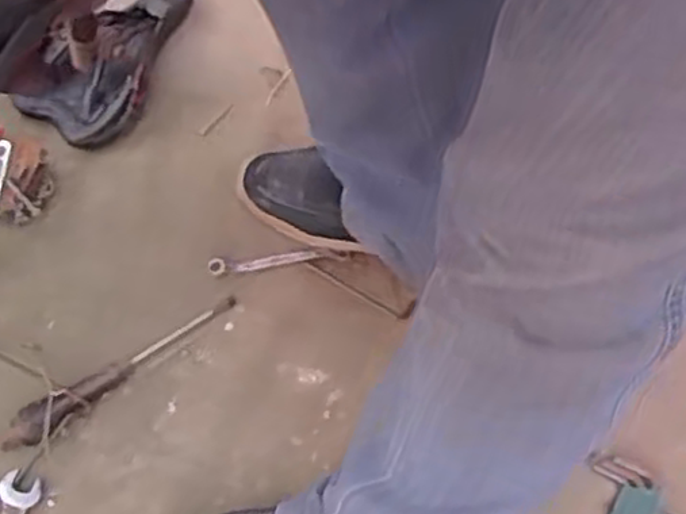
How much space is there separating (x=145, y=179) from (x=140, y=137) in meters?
0.04

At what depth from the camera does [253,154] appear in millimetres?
941

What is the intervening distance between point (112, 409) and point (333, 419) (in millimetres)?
198

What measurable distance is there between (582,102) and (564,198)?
0.04 metres

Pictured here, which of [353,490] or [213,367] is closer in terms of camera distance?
[353,490]

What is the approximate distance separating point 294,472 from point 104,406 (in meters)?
0.18

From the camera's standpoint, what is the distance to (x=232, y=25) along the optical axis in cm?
95.8

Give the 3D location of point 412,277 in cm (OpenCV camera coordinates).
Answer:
(6.4, 2.0, 88.1)

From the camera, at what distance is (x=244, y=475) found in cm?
81.3

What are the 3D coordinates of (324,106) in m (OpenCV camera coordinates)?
(-0.014, -0.107, 0.673)

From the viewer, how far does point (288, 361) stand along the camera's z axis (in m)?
0.87

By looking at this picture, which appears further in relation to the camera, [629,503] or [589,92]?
[629,503]

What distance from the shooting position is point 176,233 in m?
0.89

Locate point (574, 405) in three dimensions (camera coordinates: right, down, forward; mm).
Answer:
(123, 79, 504)

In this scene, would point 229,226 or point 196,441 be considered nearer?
point 196,441

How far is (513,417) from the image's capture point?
0.51 meters

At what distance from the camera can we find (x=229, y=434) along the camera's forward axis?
829mm

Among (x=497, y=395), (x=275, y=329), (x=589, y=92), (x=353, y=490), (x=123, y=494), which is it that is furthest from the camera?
(x=275, y=329)

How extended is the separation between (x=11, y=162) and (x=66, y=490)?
29.3cm

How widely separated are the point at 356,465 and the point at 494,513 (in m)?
0.09

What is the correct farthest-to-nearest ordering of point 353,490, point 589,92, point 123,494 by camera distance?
point 123,494, point 353,490, point 589,92

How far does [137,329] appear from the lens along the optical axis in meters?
0.84

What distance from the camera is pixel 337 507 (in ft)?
2.08
